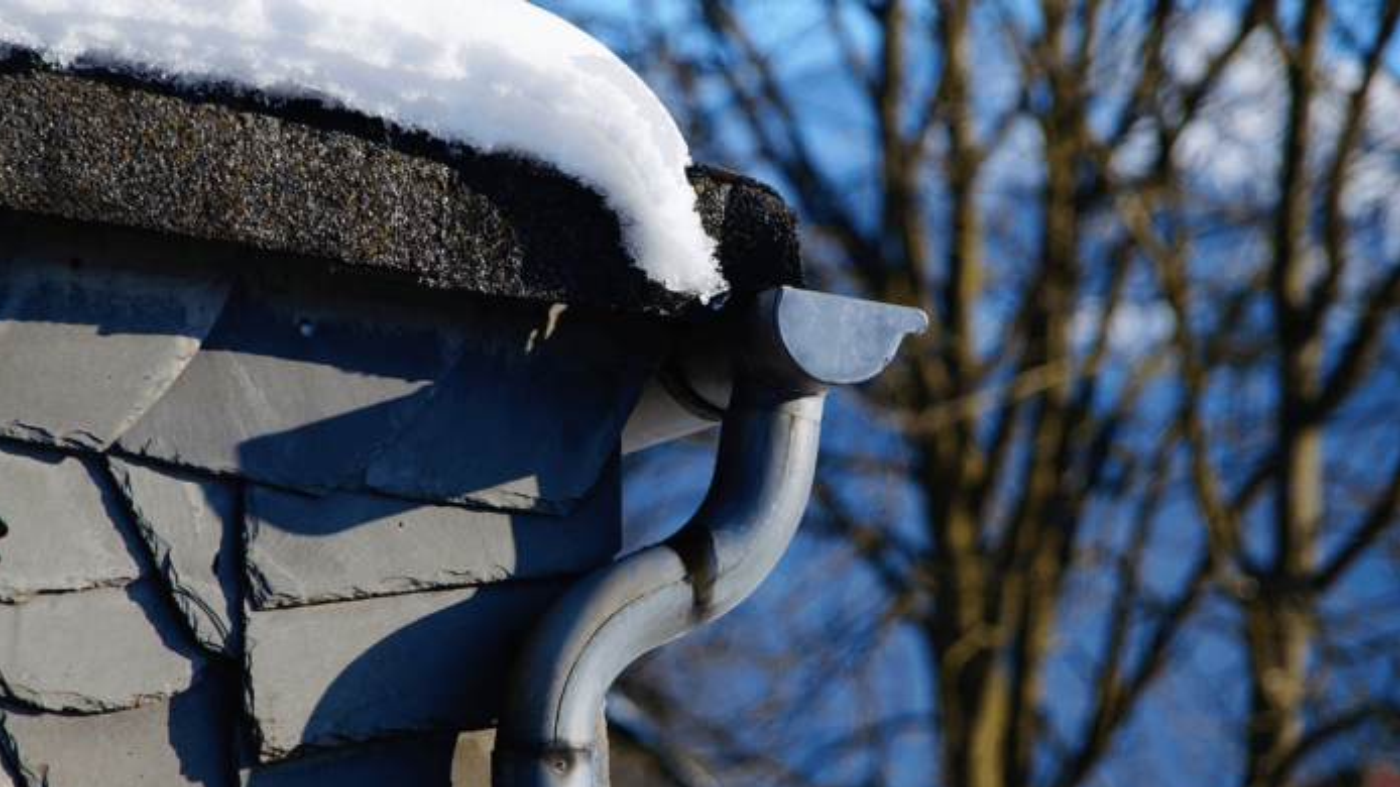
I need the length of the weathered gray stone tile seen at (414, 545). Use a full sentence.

The real-world length of the weathered gray stone tile seen at (414, 545) comes to approximately 0.30 meters.

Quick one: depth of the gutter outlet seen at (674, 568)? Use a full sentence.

From where the picture was taken, the gutter outlet seen at (674, 568) is about 1.65 meters away.

